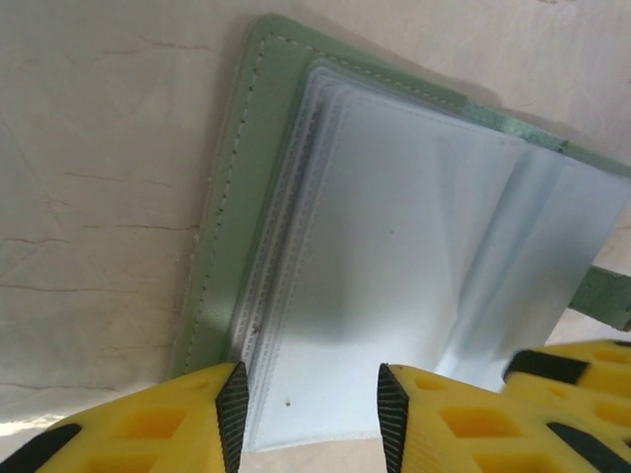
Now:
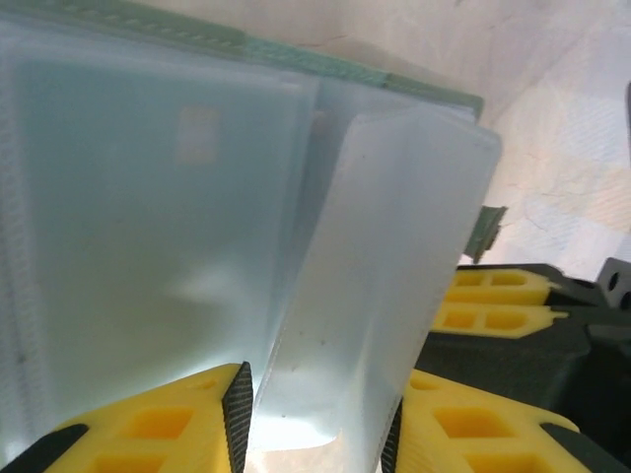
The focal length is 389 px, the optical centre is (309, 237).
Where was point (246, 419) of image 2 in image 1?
on the gripper
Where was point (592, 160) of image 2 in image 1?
out of view
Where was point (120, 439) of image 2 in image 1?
on the gripper
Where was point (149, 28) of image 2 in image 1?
[407, 90]
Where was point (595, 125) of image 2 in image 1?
out of view
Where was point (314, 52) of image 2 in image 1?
[508, 116]
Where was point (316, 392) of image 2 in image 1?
hidden
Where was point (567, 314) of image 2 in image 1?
out of view
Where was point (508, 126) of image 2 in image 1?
out of view
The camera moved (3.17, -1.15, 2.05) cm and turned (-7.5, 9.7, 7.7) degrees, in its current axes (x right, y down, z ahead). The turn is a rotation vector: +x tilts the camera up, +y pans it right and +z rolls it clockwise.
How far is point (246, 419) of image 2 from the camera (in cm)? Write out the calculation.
Match in image 1: it moves with the camera, so can't triangulate
Depth by eye: about 8.8 cm
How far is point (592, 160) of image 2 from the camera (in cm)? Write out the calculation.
Match in image 1: out of view, so can't triangulate
Depth by eye: about 27.5 cm
